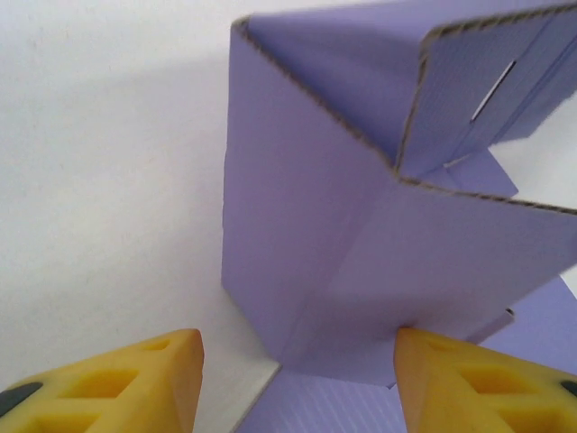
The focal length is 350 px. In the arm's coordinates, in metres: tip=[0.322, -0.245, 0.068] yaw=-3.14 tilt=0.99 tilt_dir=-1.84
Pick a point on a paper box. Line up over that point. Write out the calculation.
Paper box: at (371, 220)
Going straight down, the gripper lands at: (244, 362)
Error right in the image ≈ -0.003 m
Error up in the image ≈ 0.015 m
Image right, in the arm's axes = (cos(yaw), sin(yaw)) = (cos(-3.14), sin(-3.14)) = (-1.000, -0.002)
Image up, in the arm's axes = (-sin(yaw), cos(yaw)) = (0.002, -1.000)
Move = error right × image right + error up × image up = -0.003 × (-1.000, -0.002) + 0.015 × (0.002, -1.000) = (0.003, -0.015) m
Target = tip + move = (0.322, -0.245) + (0.003, -0.015) = (0.325, -0.260) m
Length of the move = √(0.003² + (-0.015)²) = 0.015 m
Already lined up (within 0.02 m)? 0.015 < 0.02, so yes
